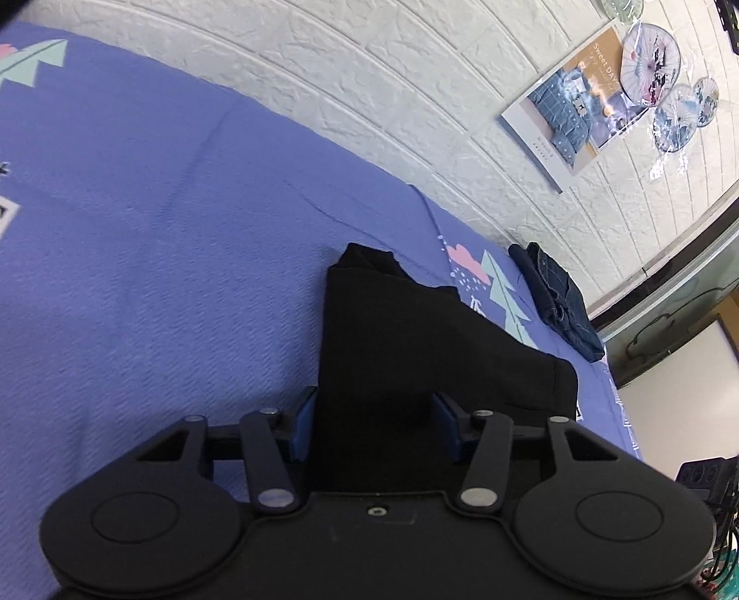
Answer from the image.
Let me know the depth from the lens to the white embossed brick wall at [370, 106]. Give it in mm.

383

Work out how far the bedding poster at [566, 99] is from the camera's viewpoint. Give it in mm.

385

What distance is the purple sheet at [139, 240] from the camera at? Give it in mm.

137

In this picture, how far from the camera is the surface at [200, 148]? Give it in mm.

199

